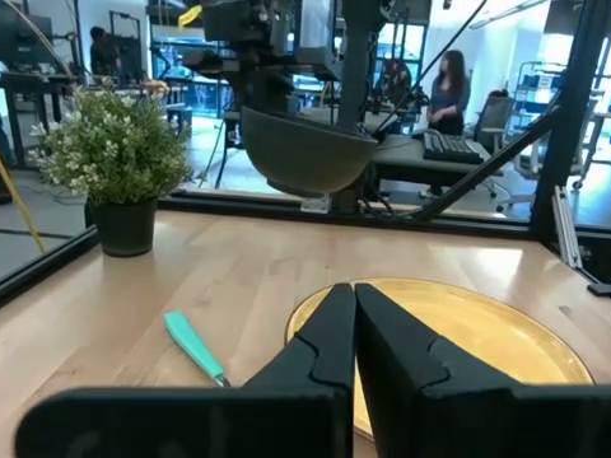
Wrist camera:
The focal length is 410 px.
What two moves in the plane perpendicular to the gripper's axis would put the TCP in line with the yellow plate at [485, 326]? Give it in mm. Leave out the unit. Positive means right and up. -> (+168, -188)
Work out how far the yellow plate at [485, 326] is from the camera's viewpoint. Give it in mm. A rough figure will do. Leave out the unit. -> 439
